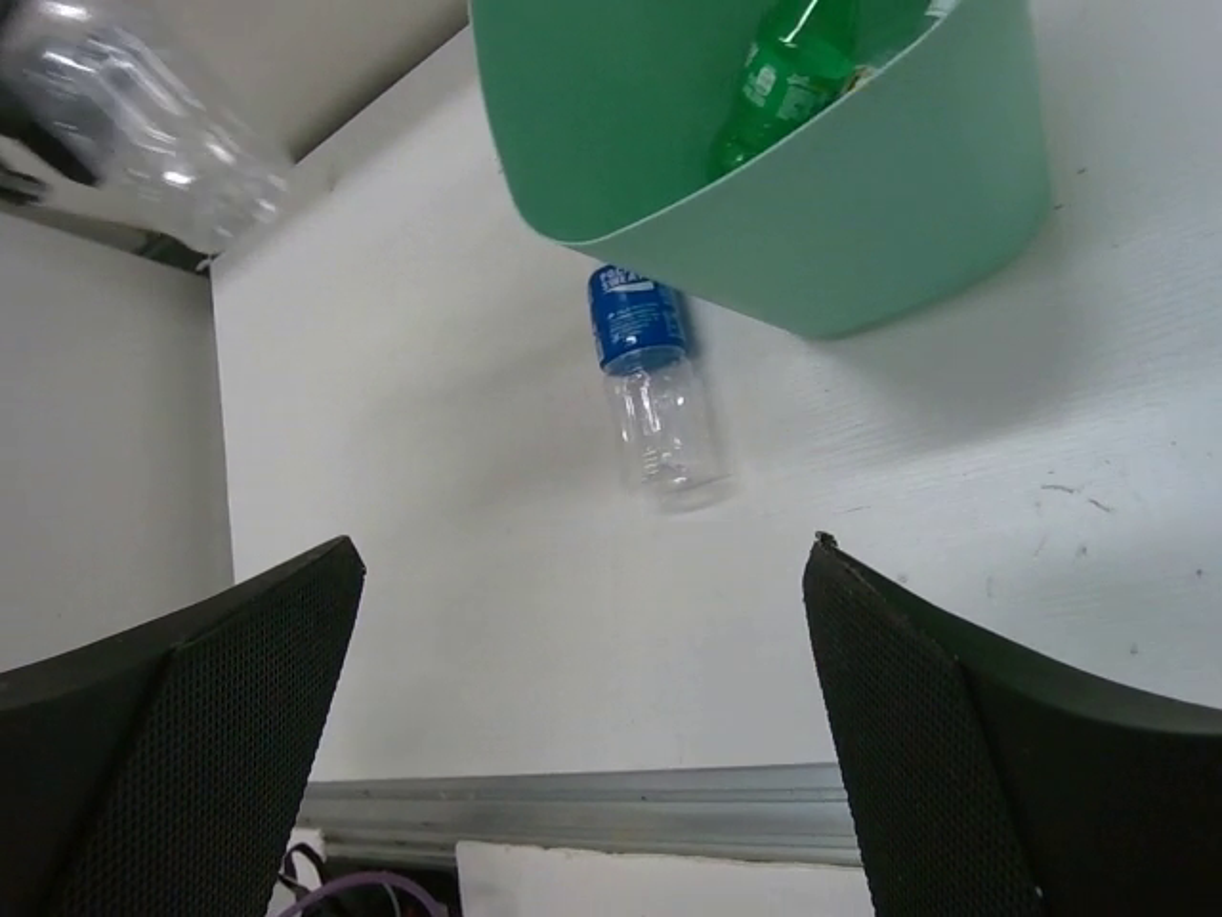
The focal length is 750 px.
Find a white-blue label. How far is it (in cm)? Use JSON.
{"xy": [634, 310], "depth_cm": 52.5}
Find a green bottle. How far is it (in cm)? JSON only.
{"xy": [799, 67], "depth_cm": 42.1}
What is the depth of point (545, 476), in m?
0.636
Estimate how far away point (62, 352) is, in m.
0.878
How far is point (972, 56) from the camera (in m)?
0.247
